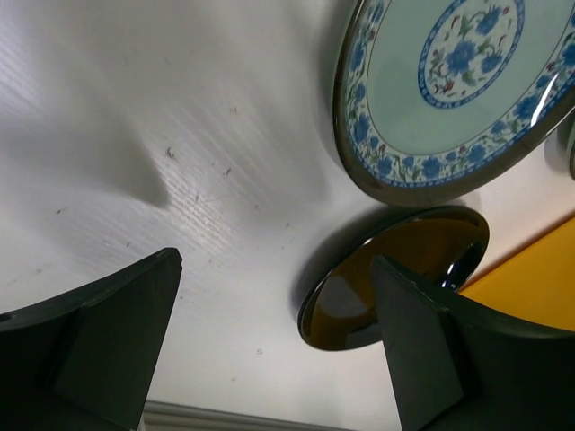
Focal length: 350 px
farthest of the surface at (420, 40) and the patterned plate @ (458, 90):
the patterned plate @ (458, 90)
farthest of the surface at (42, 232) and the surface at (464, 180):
the surface at (464, 180)
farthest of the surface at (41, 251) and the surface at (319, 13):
the surface at (41, 251)
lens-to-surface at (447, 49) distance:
6 inches
